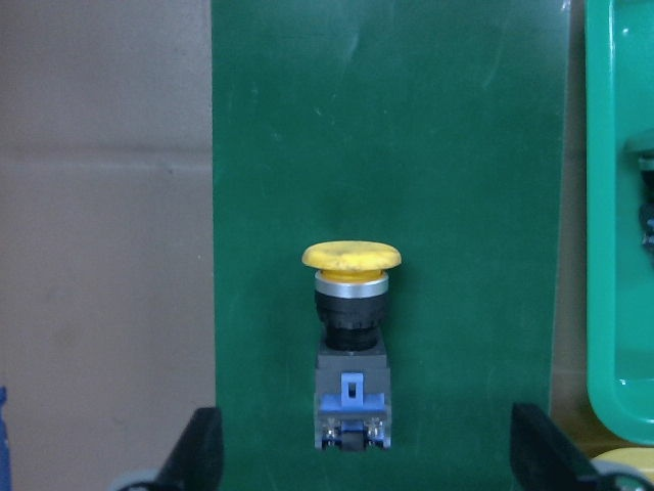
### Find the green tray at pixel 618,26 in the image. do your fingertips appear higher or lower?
lower

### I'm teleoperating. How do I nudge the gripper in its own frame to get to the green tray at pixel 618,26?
14.6 cm to the right; 16.9 cm up; 11.2 cm forward

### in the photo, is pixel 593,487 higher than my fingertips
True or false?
false

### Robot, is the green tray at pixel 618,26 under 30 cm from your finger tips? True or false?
true

